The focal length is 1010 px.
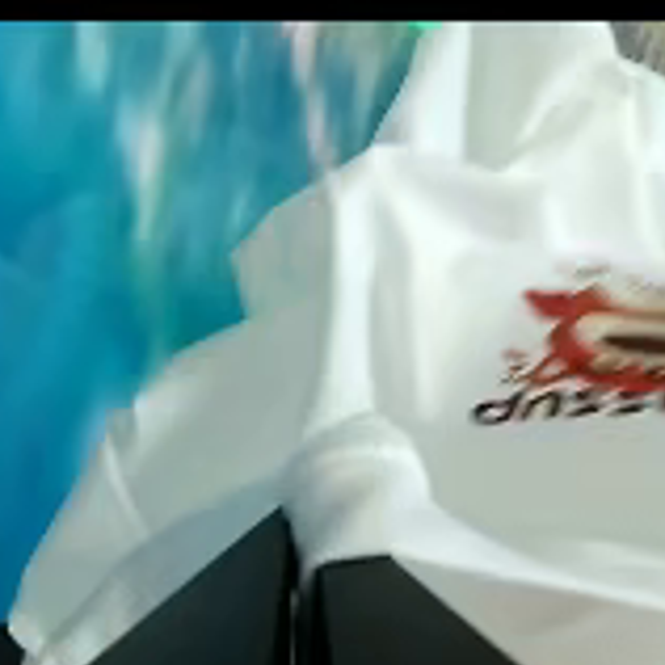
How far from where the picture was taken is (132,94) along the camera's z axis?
328 mm

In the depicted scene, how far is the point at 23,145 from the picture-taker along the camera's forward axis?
306 millimetres

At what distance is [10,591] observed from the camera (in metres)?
0.310

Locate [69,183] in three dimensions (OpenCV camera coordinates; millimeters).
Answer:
(-83, -47, 318)

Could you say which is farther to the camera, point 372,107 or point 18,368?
point 372,107

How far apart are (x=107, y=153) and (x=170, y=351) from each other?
0.233 feet

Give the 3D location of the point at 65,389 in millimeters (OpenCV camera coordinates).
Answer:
(-86, 18, 323)

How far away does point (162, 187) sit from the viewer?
341 mm

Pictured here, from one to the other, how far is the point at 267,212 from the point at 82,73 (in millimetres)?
86

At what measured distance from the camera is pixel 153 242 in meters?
0.342

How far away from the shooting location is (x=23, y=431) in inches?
12.17

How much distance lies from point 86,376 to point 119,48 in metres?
0.106

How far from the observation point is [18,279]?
0.311 m

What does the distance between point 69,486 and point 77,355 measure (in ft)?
0.140

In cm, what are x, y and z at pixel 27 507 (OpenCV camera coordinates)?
(-9.6, 5.5, 31.0)

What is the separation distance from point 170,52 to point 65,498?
15.0cm

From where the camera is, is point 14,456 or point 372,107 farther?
point 372,107

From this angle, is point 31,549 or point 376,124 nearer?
point 31,549

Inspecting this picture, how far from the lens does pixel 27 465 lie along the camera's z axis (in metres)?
0.310

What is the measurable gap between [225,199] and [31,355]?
0.090 m

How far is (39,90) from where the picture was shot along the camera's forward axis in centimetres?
30.7
